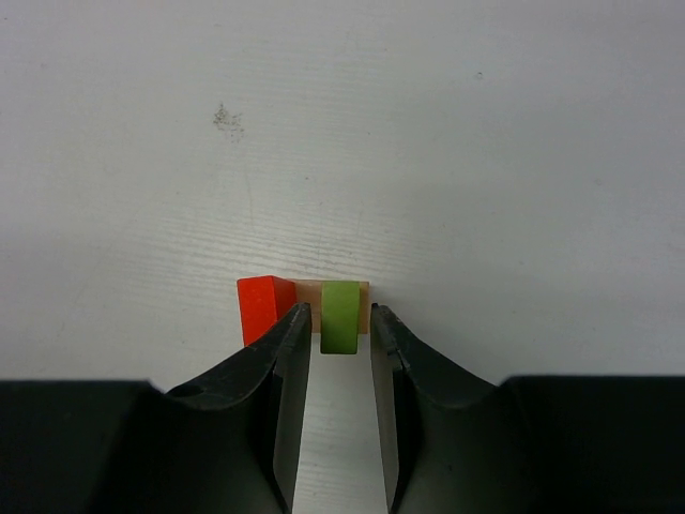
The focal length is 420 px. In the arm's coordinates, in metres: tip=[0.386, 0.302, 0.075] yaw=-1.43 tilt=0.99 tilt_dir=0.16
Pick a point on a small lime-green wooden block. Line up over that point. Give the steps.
Small lime-green wooden block: pixel (340, 297)
Where the gripper would land: (338, 314)
Offset right in the image ≈ 0.001 m
Offset up in the image ≈ 0.005 m
Image right, in the arm's axes = (cos(yaw), sin(yaw)) = (cos(-1.43), sin(-1.43)) = (0.140, -0.990)
Image up, in the arm's axes = (-sin(yaw), cos(yaw)) = (0.990, 0.140)
Move = offset right * image right + offset up * image up = 0.001 * (0.140, -0.990) + 0.005 * (0.990, 0.140) = (0.005, 0.000) m
Goal = tip + move = (0.386, 0.302) + (0.005, 0.000) = (0.391, 0.302) m
Distance to move = sqrt(0.005^2 + 0.000^2) = 0.005 m
Lined up before moving (within 0.02 m)? 0.005 < 0.02, so yes
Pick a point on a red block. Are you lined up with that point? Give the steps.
Red block: pixel (268, 299)
Where the gripper would land: (338, 314)
Offset right in the image ≈ -0.025 m
Offset up in the image ≈ 0.004 m
Image right, in the arm's axes = (cos(yaw), sin(yaw)) = (cos(-1.43), sin(-1.43)) = (0.140, -0.990)
Image up, in the arm's axes = (-sin(yaw), cos(yaw)) = (0.990, 0.140)
Move = offset right * image right + offset up * image up = -0.025 * (0.140, -0.990) + 0.004 * (0.990, 0.140) = (0.000, 0.025) m
Goal = tip + move = (0.386, 0.302) + (0.000, 0.025) = (0.386, 0.327) m
Distance to move = sqrt(0.000^2 + 0.025^2) = 0.025 m
Lined up (within 0.02 m)? 0.025 >= 0.02, so no
